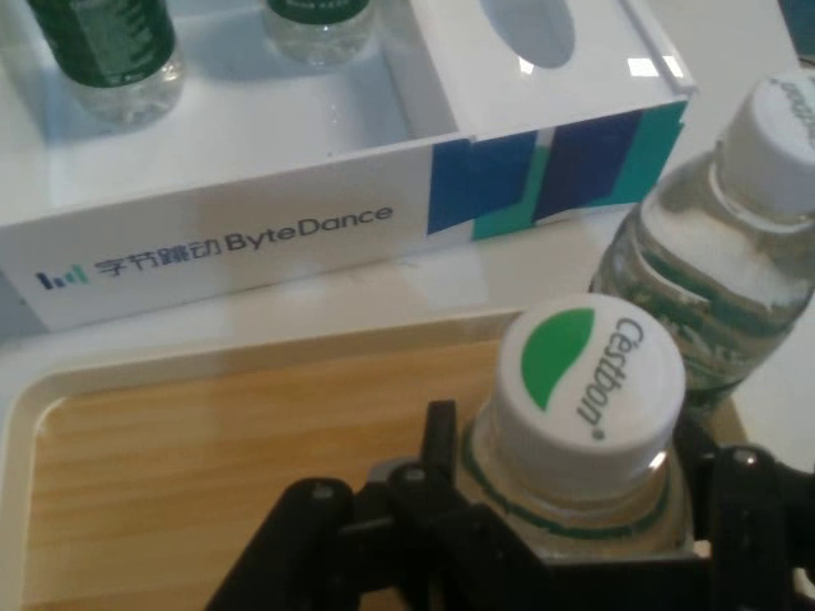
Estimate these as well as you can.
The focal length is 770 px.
width (the white cap seen at <590, 387>): 3.3 centimetres.
the white cap seen at <590, 387> depth value: 14.1 centimetres.
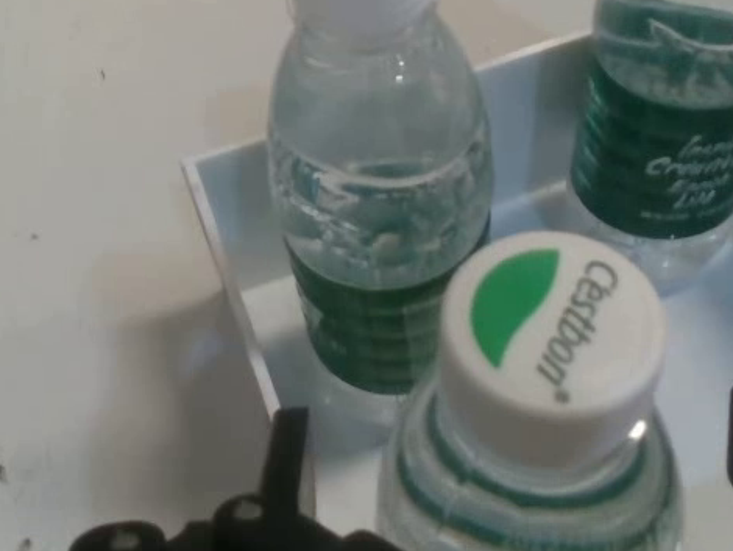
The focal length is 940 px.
the bottle seen at <531, 465> depth value: 14.0 centimetres.
